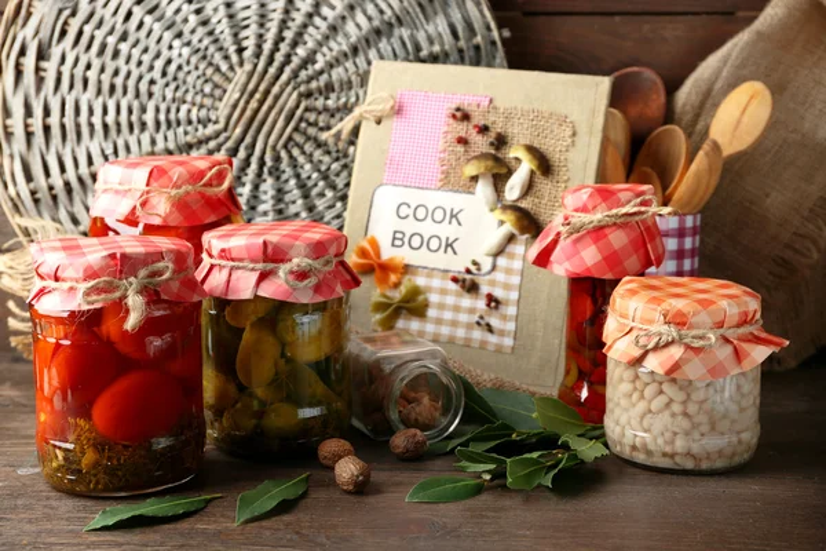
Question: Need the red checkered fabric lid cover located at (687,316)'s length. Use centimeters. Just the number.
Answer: 10.6

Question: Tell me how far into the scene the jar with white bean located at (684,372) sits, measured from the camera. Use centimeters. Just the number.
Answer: 85.7

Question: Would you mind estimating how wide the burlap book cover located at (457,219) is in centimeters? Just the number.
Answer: 18.3

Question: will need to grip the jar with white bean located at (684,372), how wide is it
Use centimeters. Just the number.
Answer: 11.0

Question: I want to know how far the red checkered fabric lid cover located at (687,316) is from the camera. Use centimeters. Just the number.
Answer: 85.5

